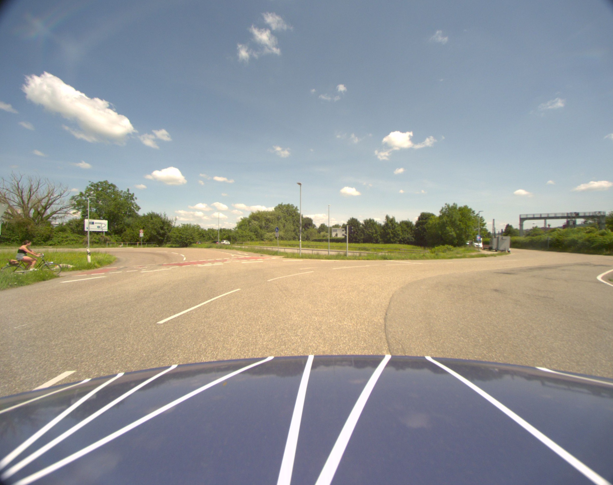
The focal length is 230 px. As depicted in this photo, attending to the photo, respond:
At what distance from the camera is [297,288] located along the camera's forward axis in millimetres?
7779

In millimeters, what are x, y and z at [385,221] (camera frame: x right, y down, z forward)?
(26145, -7046, 74911)

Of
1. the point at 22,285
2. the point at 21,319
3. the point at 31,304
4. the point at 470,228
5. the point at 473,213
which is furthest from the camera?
the point at 473,213

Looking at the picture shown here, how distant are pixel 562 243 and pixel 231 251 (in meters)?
55.3

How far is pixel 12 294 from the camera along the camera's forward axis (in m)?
8.20

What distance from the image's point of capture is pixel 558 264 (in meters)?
16.3

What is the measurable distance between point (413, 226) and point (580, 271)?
66.5 meters

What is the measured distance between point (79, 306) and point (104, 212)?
2379 inches

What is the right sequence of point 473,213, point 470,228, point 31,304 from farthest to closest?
point 473,213 > point 470,228 > point 31,304

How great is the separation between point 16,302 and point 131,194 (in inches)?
2461

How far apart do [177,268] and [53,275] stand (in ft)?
17.1

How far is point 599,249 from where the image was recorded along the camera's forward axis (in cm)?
2926

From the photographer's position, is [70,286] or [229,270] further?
[229,270]

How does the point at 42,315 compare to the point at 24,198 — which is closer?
the point at 42,315

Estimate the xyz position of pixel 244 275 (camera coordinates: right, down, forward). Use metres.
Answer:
(-2.91, 1.56, 10.86)

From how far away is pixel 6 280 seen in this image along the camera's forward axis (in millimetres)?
8544

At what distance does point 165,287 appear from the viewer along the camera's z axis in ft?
27.8

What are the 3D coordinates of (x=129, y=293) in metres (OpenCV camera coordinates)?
(-5.89, 1.70, 7.74)

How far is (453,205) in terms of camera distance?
46015 mm

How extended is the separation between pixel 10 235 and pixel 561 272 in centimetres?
8037

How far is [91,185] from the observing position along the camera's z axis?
178 feet

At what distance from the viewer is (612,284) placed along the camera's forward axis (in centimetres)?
881

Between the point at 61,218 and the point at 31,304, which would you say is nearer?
the point at 31,304
